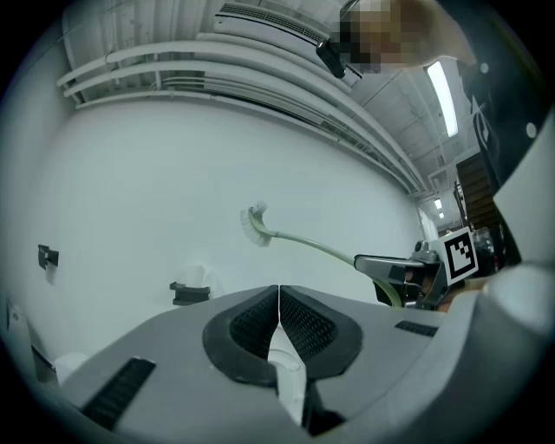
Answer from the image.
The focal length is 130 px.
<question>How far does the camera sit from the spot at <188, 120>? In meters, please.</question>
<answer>0.786 meters.</answer>
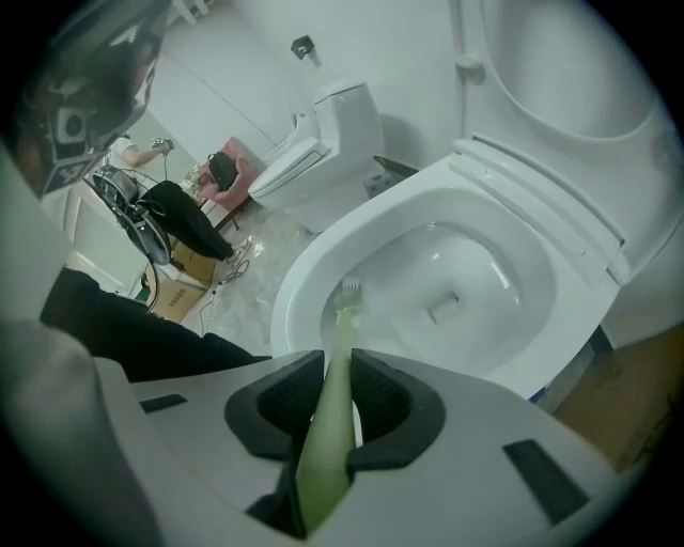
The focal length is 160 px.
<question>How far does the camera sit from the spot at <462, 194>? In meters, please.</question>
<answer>0.227 meters.</answer>
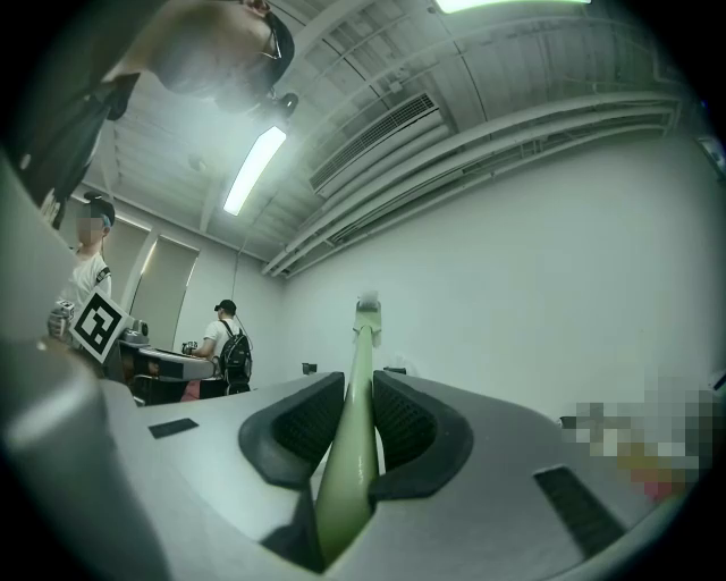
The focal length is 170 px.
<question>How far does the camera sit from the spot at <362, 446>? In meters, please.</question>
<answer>0.072 meters.</answer>
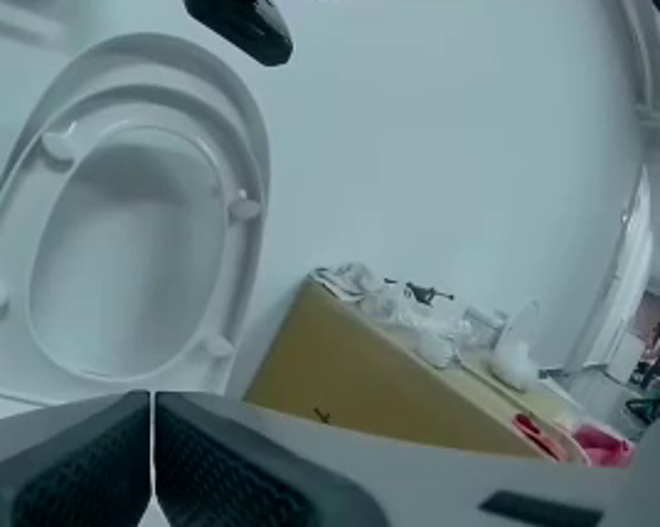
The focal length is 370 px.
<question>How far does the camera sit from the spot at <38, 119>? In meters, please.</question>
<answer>0.303 meters.</answer>
